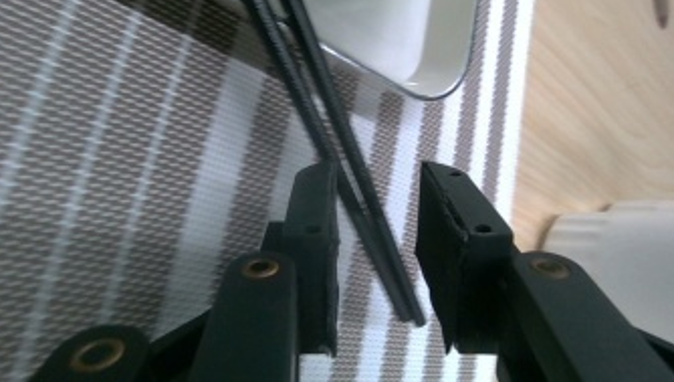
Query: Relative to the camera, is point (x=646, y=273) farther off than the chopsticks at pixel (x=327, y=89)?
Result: yep
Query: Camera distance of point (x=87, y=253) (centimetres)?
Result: 9.7
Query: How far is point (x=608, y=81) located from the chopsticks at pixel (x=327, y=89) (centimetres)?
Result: 28.2
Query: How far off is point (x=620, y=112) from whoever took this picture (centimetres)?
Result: 30.7
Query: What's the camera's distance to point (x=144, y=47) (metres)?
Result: 0.104
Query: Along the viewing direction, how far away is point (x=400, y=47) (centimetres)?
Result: 15.6
